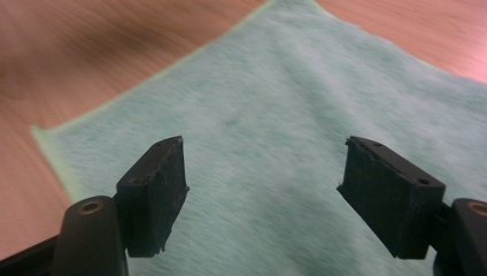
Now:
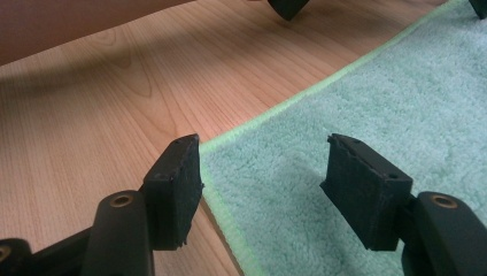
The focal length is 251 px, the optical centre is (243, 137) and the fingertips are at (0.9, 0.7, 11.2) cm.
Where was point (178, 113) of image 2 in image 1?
[46, 108]
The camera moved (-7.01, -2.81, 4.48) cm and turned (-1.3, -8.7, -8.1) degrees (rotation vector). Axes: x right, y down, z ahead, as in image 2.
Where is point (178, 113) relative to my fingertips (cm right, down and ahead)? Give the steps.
Same point in image 1: (46, 108)
Lens distortion: small
Corrected for the turn = (46, 108) rotated by (1.3, 8.7, 8.1) degrees = (106, 83)
Parallax in x = 106 - 178 = -72 px
Pixels from centre = 106 - 243 = -137 px
Depth = (focal length · move right - pixels from centre · move ahead) / parallax = (251 · (-7.01) - (-137) · 4.48) / (-72) = (-1759.51 - (-613.76)) / (-72) = -1145.75 / (-72) = 15.9 cm
Right of the camera = (x - centre x) · depth / focal length = (178 - 243) · 15.9 / 251 = -4.1 cm
Down from the camera = (y - centre y) · depth / focal length = (113 - 137) · 15.9 / 251 = -1.5 cm
Offset = (right, down, depth) - fingertips = (-4.1, -1.5, 15.9) - (0.9, 0.7, 11.2) = (-5.0, -2.2, 4.7) cm
If I closed now, would that point be between the fingertips? no
